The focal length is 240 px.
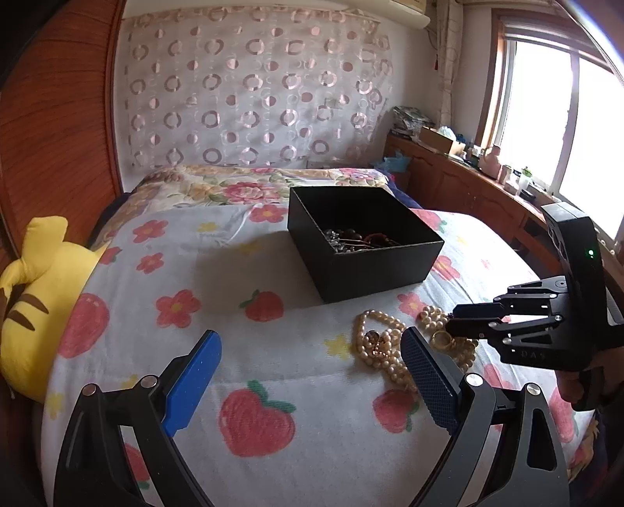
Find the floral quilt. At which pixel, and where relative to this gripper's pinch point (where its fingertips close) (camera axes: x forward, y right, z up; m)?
(241, 187), offset (0.925, -0.326, 0.400)

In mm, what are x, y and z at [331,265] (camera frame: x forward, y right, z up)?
(184, 15, 0)

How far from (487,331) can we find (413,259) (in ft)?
0.320

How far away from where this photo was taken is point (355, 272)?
0.641ft

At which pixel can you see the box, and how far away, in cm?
(362, 242), 25.3 cm

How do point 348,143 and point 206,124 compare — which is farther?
point 348,143

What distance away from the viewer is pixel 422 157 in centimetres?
163.0

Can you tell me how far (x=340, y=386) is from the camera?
15.3cm

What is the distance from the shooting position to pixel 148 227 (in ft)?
0.894

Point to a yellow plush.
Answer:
(35, 296)

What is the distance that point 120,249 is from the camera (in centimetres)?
23.2

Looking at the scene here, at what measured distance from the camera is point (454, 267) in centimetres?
28.3

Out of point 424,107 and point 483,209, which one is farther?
point 424,107

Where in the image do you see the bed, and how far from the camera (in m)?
[163,281], 0.206 m

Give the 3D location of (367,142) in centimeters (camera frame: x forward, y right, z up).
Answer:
(196.8, 51.3, 113.8)

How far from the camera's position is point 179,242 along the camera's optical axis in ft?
0.840

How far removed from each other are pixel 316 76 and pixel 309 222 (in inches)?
77.76

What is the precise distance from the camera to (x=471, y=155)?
1.443 meters

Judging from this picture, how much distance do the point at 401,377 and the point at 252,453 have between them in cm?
11.9

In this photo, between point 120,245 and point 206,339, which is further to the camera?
point 120,245

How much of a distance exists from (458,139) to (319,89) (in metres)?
1.223
